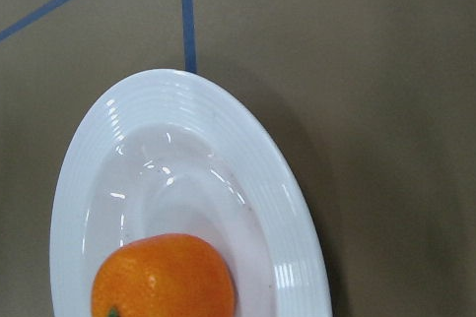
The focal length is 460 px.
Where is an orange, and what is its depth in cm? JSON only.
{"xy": [165, 285], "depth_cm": 21.2}
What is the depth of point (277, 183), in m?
0.191
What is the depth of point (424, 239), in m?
0.185
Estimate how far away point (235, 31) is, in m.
0.261
